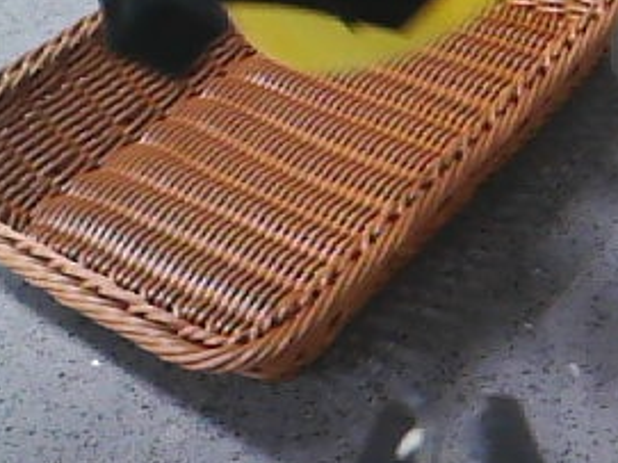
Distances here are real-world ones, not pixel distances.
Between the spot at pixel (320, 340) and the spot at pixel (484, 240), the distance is 9.4 cm.
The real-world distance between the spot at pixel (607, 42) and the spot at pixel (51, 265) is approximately 30.8 cm.
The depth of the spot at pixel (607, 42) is 57.5 cm.
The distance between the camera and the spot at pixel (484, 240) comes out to 50.0 cm.
